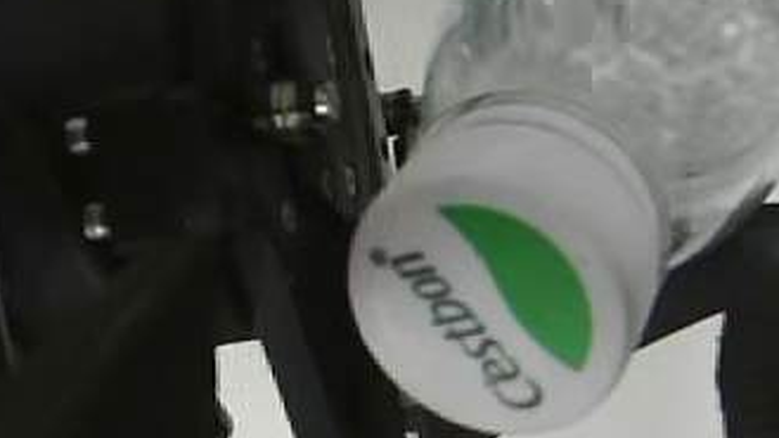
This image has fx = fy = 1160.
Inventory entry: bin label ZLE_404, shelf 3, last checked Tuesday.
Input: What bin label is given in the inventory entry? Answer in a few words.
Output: Bin label ZLE_404
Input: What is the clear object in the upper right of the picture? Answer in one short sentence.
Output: It is a transparent bottle.
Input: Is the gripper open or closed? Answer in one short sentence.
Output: The gripper is open, with its black parts apart on either side of an object.
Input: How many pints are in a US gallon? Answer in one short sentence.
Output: There are 8 pints in a US gallon.
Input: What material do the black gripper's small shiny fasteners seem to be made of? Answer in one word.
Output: Metal
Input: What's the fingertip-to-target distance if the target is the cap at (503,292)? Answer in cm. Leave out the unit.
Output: 0.7
